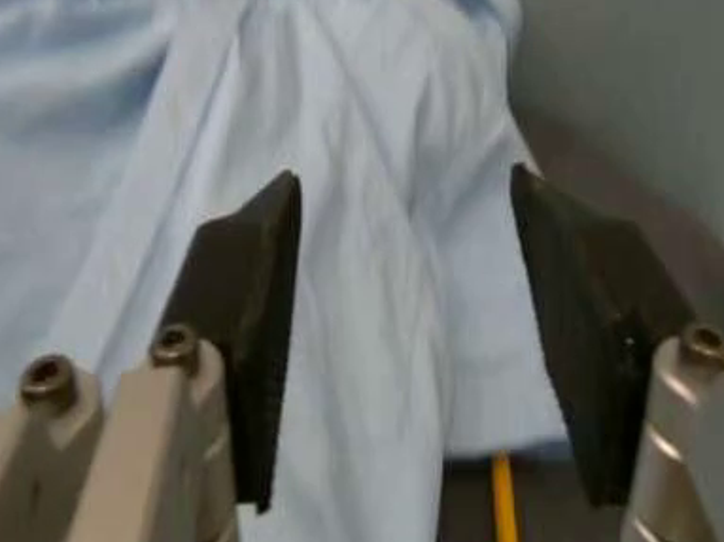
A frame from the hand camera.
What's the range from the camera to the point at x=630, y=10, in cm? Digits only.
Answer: 51.3
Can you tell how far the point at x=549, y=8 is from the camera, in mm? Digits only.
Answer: 539
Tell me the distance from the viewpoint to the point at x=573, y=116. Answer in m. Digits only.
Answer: 0.578
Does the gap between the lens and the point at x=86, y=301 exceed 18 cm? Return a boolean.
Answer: true
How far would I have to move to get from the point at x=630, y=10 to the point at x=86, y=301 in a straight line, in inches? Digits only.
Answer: 18.0
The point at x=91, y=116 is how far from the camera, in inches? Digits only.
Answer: 13.8
